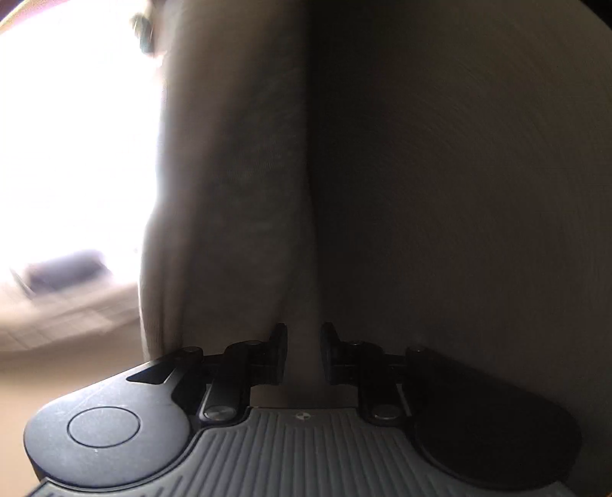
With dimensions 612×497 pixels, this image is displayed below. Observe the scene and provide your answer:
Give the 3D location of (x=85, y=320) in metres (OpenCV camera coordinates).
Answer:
(-1.101, 0.289, 1.093)

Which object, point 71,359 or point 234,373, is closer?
point 234,373

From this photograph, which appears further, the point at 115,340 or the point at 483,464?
the point at 115,340

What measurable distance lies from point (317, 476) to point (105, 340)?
154.2 cm

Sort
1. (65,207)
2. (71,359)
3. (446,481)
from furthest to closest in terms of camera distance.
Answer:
1. (65,207)
2. (71,359)
3. (446,481)

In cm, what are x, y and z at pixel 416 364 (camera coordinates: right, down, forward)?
(3.3, 3.0, 7.6)

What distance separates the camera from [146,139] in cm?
151.1

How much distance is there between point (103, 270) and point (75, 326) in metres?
0.408

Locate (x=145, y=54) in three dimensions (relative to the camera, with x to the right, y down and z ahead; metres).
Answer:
(-0.714, -0.932, 0.865)

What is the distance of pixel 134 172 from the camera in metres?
1.610

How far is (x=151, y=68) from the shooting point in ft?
3.520

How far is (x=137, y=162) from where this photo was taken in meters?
1.576

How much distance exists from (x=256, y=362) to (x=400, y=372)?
0.045 metres

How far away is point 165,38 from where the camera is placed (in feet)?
2.669

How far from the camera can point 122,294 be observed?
1.166m

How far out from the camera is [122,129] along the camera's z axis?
4.597 ft

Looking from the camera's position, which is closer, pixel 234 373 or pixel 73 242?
pixel 234 373

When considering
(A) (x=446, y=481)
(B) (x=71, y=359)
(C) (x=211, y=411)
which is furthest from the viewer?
(B) (x=71, y=359)

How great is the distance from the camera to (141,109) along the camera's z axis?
1375mm

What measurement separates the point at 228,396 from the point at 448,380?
0.190 feet

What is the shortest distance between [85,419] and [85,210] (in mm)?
2214

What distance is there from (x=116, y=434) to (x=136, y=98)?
76.12 inches

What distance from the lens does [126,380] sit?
0.061m
